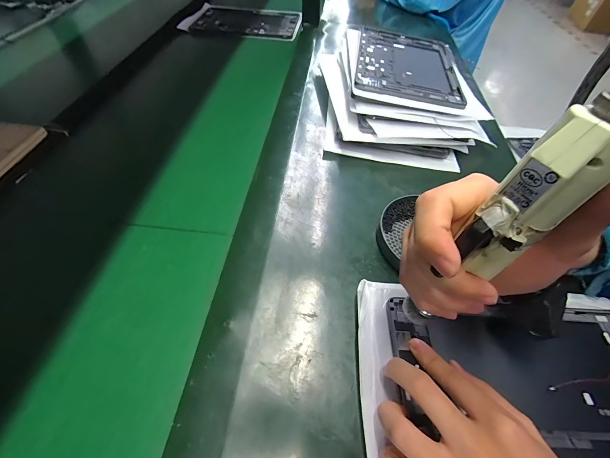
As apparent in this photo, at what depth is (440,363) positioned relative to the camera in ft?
0.751

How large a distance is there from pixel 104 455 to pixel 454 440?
24.4 centimetres

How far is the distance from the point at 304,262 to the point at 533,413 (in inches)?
9.17

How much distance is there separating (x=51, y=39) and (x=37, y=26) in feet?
0.110

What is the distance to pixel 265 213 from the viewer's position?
1.105ft

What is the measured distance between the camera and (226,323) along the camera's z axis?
256 mm

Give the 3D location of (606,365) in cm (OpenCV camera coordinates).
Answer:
(27.7, 12.5, 26.0)

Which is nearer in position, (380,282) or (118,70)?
(380,282)

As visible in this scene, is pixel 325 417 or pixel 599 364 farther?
pixel 599 364

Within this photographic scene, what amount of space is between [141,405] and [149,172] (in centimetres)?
102.0

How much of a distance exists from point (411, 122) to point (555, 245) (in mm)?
309

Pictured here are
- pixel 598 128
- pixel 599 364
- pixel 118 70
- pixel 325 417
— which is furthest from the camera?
pixel 118 70

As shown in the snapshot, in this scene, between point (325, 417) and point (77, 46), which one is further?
point (77, 46)

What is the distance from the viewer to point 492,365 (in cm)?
25.8

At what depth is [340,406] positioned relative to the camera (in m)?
0.225

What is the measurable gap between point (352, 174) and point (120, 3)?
1246mm

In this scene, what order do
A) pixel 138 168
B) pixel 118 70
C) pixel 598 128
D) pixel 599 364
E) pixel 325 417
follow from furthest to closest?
pixel 138 168
pixel 118 70
pixel 599 364
pixel 325 417
pixel 598 128

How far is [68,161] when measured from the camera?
3.003 feet

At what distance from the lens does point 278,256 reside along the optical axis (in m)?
0.303

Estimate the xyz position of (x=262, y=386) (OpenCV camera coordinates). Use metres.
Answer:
(-0.034, 0.127, 0.228)

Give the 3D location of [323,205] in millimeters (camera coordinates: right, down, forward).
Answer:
(23, -30, 352)

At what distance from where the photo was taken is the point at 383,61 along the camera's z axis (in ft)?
1.572

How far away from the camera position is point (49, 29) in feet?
2.257
